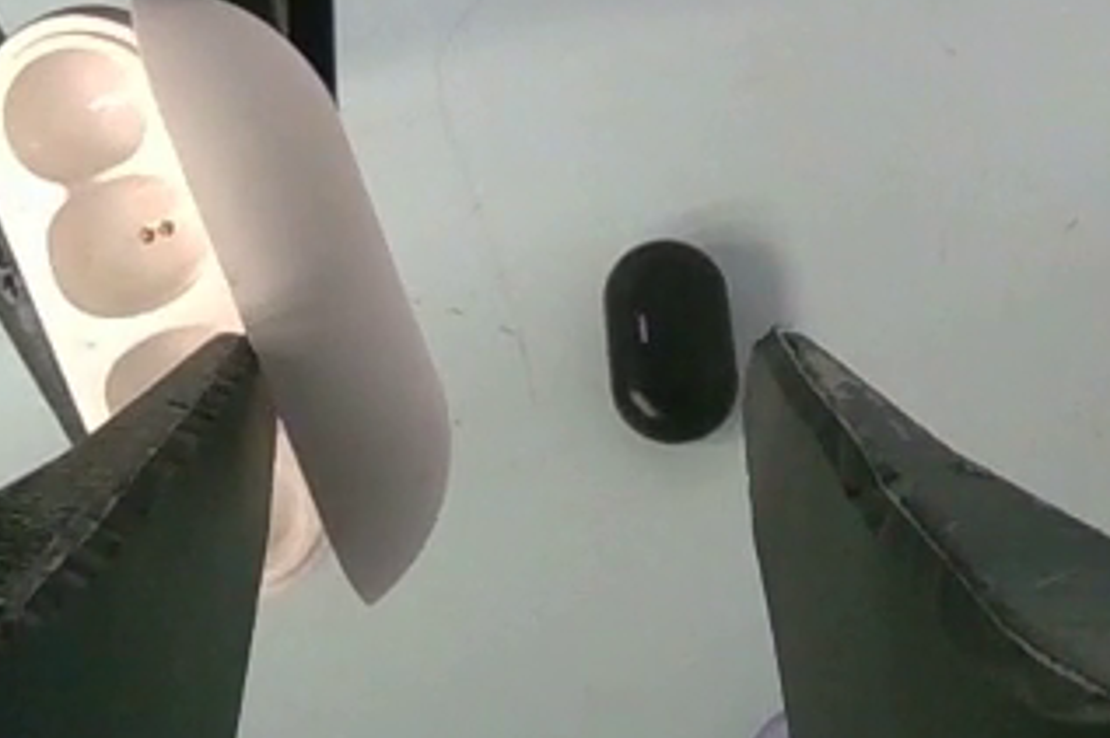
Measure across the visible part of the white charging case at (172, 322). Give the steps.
Real size ≈ 3.7 cm
Endpoints: (60, 369), (381, 238)
Apparent size = √((381 − 60)² + (369 − 238)²) = 347 px
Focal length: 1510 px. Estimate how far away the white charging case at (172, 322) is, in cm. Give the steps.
Depth = focal length × real size ÷ apparent size = 1510 × 3.7 ÷ 347 = 16.1 cm
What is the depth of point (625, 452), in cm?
47.9
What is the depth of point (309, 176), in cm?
14.6
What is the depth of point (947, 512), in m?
0.096
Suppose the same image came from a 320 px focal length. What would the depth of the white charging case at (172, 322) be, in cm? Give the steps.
Depth = focal length × real size ÷ apparent size = 320 × 3.7 ÷ 347 = 3.4 cm
